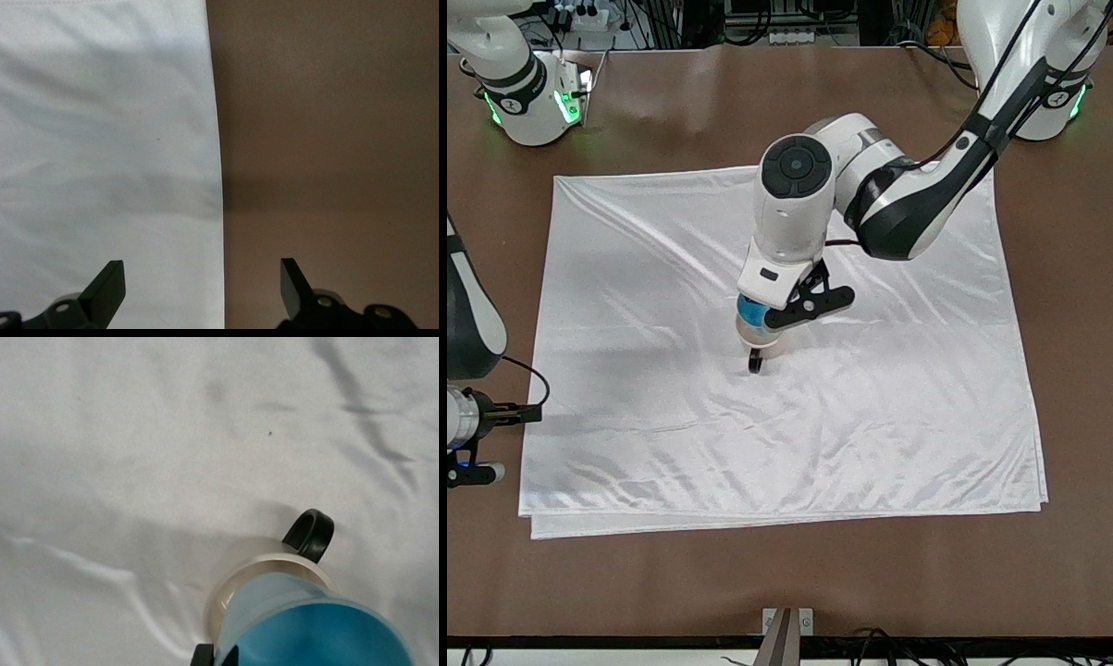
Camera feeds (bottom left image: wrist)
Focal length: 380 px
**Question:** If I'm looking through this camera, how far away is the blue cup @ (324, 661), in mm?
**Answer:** Approximately 192 mm.

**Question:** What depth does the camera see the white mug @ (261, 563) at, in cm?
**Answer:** Close to 24.2 cm.

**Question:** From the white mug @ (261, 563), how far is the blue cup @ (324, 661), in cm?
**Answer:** They're about 7.3 cm apart.

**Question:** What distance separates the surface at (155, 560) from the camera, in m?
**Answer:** 0.327 m from the camera.

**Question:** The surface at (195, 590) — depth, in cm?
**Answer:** It's 32.9 cm away.

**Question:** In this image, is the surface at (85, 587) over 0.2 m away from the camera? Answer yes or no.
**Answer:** yes

